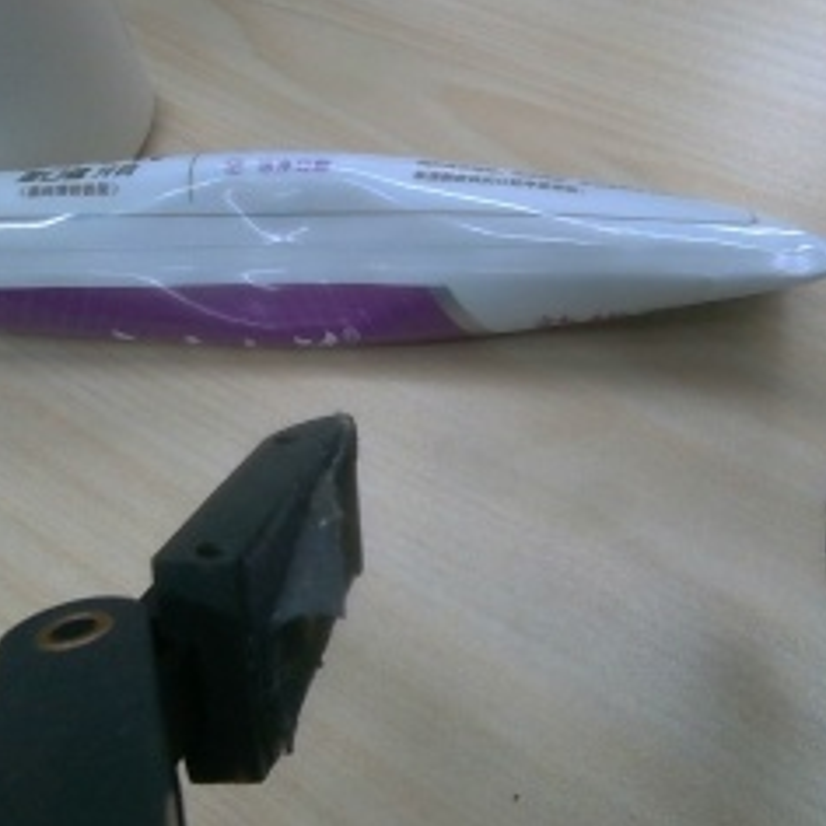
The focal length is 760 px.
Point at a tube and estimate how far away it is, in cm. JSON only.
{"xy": [215, 246], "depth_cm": 14.3}
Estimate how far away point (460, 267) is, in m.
0.14
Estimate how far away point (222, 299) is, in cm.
14.7
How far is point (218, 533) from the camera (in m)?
0.07
